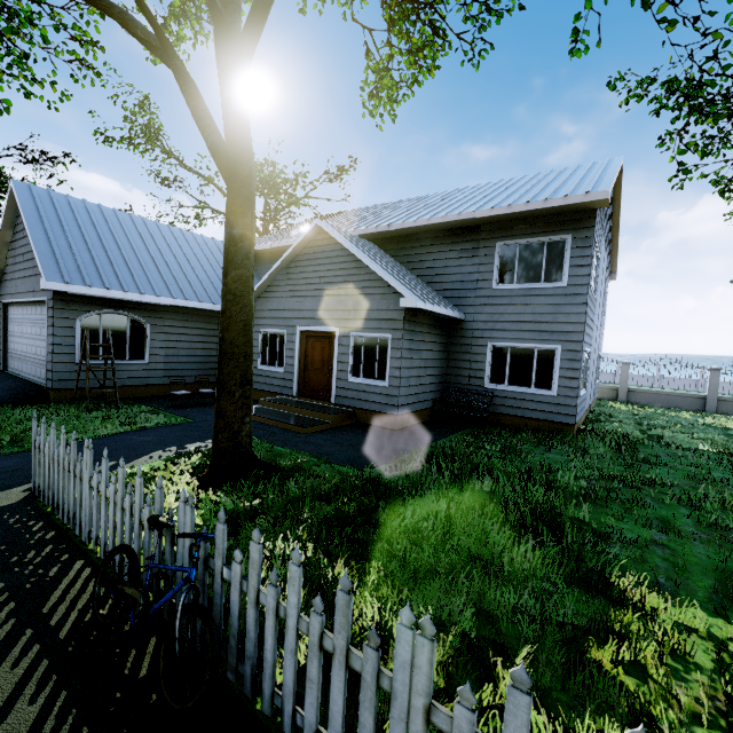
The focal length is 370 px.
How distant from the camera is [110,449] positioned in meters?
6.95

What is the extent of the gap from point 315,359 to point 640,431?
10.6 metres

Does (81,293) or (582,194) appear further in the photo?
(81,293)

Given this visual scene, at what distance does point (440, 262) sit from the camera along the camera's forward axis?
39.6 ft

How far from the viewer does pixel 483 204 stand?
11.3 meters

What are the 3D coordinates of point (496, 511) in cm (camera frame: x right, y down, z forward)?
(171, 191, 483)

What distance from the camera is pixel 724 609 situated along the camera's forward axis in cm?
329

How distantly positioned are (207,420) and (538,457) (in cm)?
799

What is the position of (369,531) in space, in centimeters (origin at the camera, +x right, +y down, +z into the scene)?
(3, 201, 446)

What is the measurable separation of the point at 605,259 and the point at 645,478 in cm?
1033

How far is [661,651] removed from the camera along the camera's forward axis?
2.90 m

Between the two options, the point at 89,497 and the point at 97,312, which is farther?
the point at 97,312

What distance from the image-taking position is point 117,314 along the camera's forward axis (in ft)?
37.4

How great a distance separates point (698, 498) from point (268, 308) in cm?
1166

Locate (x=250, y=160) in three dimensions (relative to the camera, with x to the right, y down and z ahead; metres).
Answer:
(-1.81, -3.20, 5.71)

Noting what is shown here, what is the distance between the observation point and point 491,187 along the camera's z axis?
14477 mm

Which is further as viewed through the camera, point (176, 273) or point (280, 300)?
point (176, 273)

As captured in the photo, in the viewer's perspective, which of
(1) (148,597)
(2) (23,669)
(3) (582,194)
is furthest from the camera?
(3) (582,194)

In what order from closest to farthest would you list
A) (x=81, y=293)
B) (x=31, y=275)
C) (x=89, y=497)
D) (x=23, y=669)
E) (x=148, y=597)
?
(x=23, y=669) < (x=148, y=597) < (x=89, y=497) < (x=81, y=293) < (x=31, y=275)

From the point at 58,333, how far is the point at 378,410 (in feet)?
30.0

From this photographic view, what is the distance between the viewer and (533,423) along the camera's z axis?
34.6 feet

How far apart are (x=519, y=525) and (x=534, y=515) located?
2.30ft

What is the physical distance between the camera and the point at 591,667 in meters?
2.51
